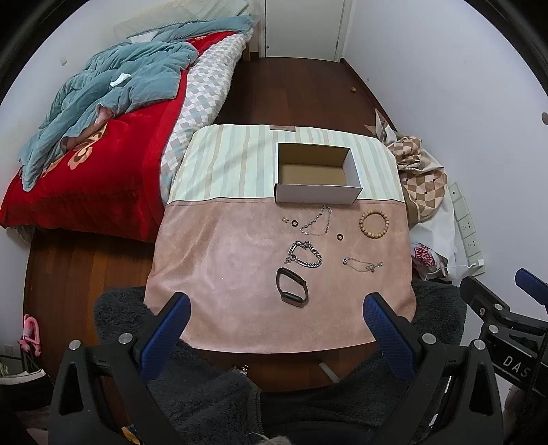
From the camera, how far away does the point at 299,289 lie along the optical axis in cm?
38.6

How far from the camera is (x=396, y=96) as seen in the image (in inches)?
40.88

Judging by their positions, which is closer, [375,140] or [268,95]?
[375,140]

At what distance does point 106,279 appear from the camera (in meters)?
0.787

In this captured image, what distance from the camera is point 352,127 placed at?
1.247m

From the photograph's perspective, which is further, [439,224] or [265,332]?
[439,224]

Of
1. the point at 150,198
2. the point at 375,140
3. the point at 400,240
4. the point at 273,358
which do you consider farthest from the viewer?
the point at 273,358

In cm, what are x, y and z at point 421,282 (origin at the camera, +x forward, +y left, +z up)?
(43.5, -37.6, -12.9)

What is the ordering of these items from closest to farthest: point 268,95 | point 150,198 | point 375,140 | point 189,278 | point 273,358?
point 189,278 → point 150,198 → point 375,140 → point 273,358 → point 268,95

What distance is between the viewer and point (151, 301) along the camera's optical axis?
34.8 cm

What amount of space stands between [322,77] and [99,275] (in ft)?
7.495

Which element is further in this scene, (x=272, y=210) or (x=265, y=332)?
(x=272, y=210)

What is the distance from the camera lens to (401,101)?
1.009 meters

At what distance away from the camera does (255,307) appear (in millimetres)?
369

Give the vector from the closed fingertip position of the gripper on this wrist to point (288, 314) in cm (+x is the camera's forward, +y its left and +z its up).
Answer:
(23.5, -2.5, -11.7)

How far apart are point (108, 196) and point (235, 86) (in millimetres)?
1464

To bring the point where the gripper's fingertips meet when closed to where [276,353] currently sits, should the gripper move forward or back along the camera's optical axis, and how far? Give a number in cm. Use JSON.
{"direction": "forward", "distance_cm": 20.3}

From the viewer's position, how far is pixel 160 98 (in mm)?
547

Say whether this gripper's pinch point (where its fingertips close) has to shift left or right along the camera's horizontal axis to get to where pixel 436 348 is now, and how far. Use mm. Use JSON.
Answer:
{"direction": "right", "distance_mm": 65}

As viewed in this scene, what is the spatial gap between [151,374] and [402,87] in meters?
1.601

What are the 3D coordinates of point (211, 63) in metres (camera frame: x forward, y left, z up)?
(0.733, 0.311, 0.815)

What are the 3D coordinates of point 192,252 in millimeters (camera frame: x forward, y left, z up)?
(403, 168, -42)

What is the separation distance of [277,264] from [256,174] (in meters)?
0.222

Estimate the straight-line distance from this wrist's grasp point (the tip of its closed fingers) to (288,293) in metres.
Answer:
0.261

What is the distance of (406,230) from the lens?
0.444 m

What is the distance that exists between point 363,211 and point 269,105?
1229mm

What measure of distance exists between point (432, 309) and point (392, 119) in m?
1.393
